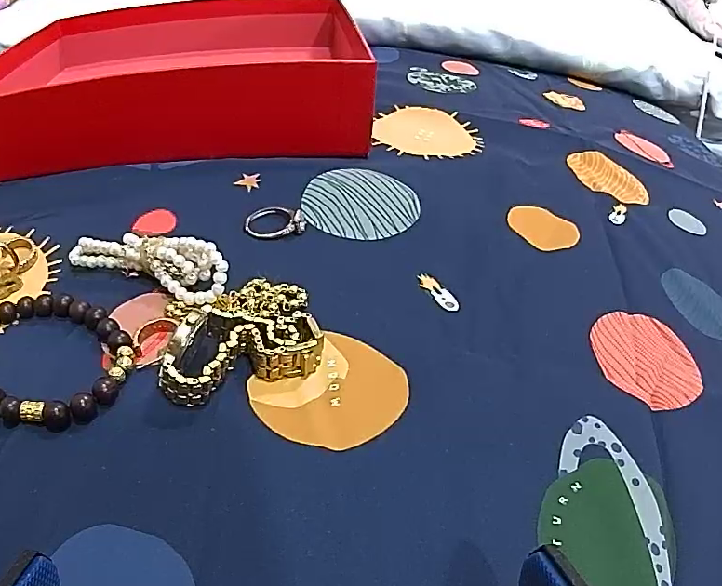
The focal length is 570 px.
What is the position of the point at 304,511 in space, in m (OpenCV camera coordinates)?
(-0.013, 0.053, 0.133)

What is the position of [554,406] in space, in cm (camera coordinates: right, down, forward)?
(5.9, 3.2, 16.7)

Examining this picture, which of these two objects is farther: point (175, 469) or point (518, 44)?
point (518, 44)

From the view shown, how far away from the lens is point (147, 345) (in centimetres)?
17.6

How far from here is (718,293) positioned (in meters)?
0.23

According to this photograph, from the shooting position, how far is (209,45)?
0.45m

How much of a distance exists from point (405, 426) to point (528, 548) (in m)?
0.05

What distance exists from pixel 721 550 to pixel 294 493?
0.12 m

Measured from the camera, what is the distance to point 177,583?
0.376 feet

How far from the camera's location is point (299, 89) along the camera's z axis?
0.844 feet

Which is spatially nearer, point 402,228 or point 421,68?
point 402,228

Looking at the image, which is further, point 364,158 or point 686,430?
point 364,158

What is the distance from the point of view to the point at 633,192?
30.0 centimetres

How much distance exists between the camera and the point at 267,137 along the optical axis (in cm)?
27.2

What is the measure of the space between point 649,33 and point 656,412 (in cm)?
75.1

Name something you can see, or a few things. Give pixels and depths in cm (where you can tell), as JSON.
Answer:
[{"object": "pearl strand", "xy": [154, 261]}, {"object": "open red box", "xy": [147, 121], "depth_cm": 26.1}, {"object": "dark bead bracelet", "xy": [44, 367]}, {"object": "silver ring", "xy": [275, 221]}, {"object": "pale blue pillow", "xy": [565, 15], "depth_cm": 62.4}]

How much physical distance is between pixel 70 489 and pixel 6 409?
36 mm

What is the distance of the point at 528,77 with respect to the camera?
1.506 feet
